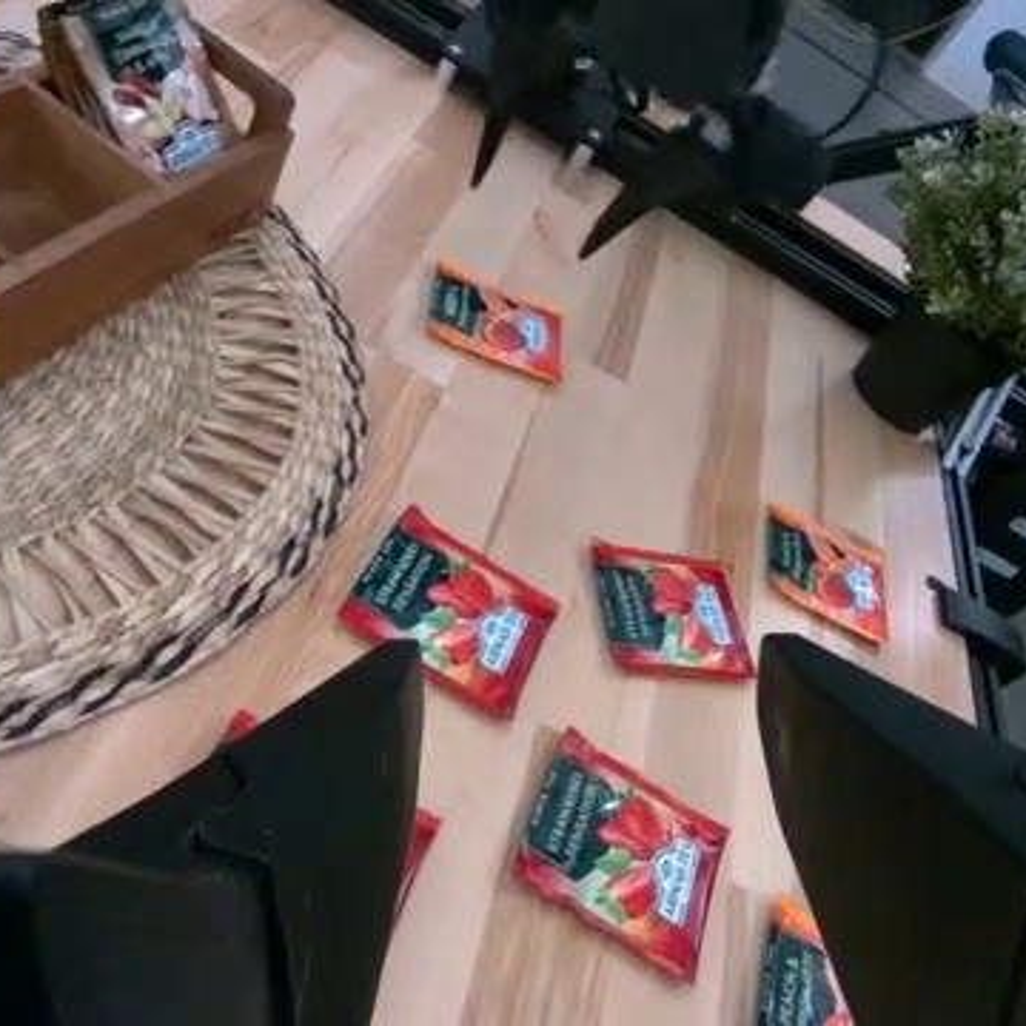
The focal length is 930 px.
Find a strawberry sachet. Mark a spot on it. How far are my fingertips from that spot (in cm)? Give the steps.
Where the fingertips would meet: at (598, 682), depth ≈ 11.0 cm
Strawberry sachet: at (617, 856), depth ≈ 32.9 cm
Ahead = object depth − fingertip depth = 32.9 − 11.0 = 21.9 cm
Right of the fingertips ≈ 2.7 cm
Down from the fingertips ≈ 10.0 cm
Total distance = √(ahead² + right² + down²) = √(21.9² + 2.7² + 10.0²) = 24.2 cm
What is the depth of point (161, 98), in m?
0.371
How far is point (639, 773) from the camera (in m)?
0.357
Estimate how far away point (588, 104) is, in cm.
63.6
